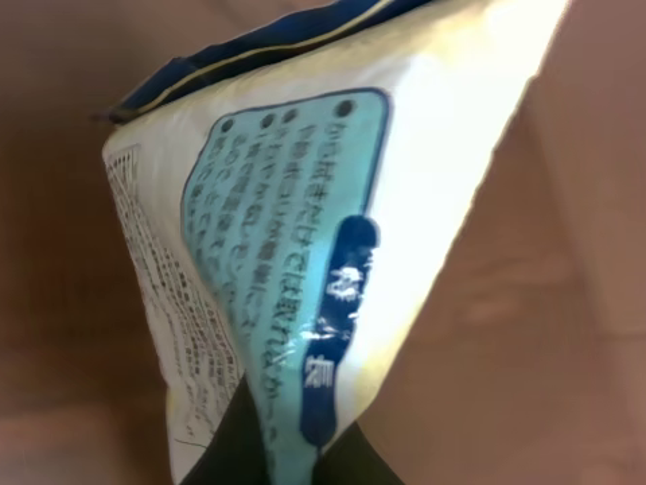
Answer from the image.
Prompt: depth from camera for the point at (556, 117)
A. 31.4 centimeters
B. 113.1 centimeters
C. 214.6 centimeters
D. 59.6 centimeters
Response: D

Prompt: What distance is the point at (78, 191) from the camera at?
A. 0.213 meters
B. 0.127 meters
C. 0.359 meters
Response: A

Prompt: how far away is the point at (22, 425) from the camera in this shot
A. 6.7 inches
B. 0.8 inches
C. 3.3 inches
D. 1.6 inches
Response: A

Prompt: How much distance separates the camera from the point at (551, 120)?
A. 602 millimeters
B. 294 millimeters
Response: A

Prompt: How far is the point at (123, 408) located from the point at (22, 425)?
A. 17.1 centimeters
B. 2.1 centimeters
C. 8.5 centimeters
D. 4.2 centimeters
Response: D

